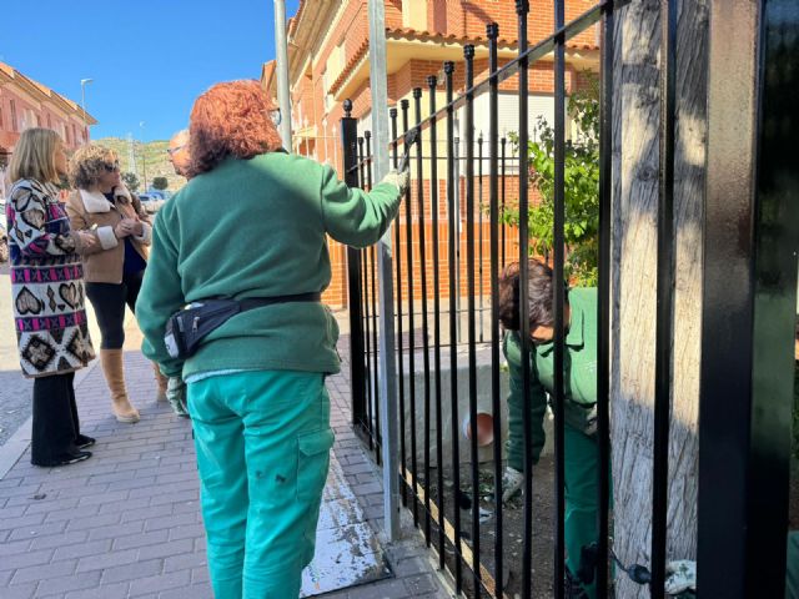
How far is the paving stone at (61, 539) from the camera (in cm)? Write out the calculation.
Edge pixels: (31, 537), (85, 532)
Real size ≈ 24.9 cm
Size in the image = √((85 − 31)² + (537 − 532)²) = 54 px
Focal length ≈ 630 px
Distance from the camera = focal length × real size ÷ size in the image = 630 × 24.9 ÷ 54 = 290.5 cm
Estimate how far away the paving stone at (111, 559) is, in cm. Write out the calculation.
Edge pixels: (80, 560), (138, 560)
Real size ≈ 25.2 cm
Size in the image = 138 − 80 = 58 px
Distance from the camera = focal length × real size ÷ size in the image = 630 × 25.2 ÷ 58 = 273.7 cm
